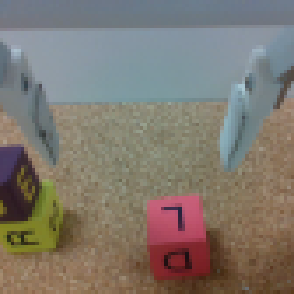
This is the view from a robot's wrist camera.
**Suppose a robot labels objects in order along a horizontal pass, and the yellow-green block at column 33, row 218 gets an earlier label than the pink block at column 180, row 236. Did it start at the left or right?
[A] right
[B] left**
B

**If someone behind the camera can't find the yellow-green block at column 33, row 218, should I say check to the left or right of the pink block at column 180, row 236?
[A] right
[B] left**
B

